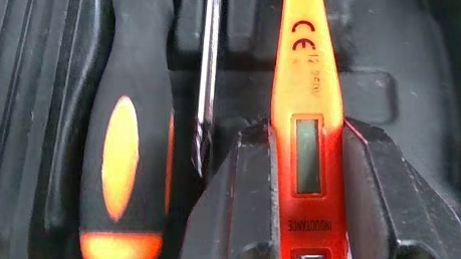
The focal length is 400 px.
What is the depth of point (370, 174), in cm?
7.1
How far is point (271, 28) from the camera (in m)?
0.127
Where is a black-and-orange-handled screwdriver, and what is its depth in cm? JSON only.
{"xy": [129, 140], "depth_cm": 10.4}
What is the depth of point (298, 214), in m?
0.085
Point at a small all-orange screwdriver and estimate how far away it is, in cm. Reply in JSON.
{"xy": [305, 130], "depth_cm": 8.8}
